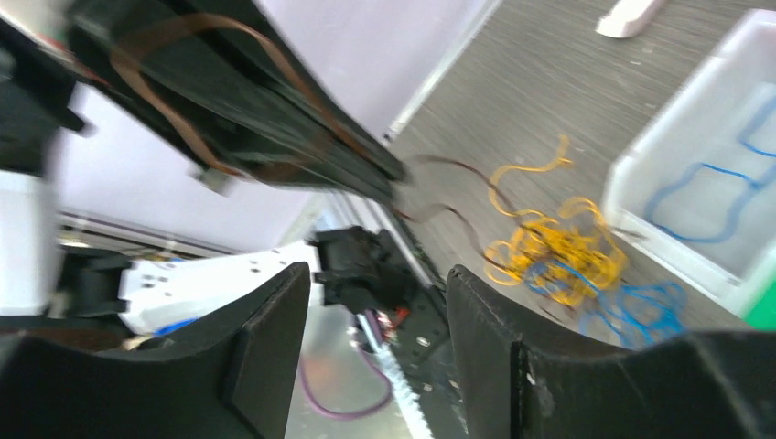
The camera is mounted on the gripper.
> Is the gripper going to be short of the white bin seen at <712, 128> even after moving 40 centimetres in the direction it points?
No.
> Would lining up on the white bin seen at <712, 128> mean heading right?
Yes.
